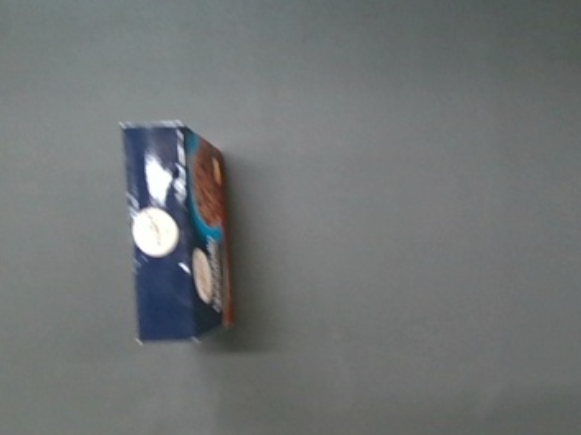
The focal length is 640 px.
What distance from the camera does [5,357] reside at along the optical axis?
1.946 ft

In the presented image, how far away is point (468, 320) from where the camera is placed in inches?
21.35

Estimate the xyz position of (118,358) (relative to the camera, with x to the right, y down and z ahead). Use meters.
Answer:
(-0.153, 0.128, 0.581)

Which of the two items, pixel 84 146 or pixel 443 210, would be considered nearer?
pixel 443 210

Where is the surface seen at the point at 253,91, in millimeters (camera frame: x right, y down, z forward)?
(-30, -109, 578)

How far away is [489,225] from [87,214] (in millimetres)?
357

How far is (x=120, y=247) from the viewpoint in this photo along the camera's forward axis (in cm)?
58.7

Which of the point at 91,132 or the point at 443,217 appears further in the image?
the point at 91,132

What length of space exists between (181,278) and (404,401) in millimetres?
238

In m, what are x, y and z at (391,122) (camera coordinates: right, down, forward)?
(0.089, -0.082, 0.561)

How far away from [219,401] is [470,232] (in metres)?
0.269

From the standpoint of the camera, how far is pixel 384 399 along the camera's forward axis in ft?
1.796

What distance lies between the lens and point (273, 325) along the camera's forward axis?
22.23 inches

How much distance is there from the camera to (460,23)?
55.7 cm

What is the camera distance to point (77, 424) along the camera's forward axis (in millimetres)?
581

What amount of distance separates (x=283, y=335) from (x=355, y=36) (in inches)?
10.57

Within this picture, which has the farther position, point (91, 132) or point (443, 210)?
point (91, 132)

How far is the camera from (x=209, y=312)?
479 mm

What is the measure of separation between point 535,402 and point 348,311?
0.185m

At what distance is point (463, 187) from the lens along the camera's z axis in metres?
0.549

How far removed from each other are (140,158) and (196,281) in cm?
9.0
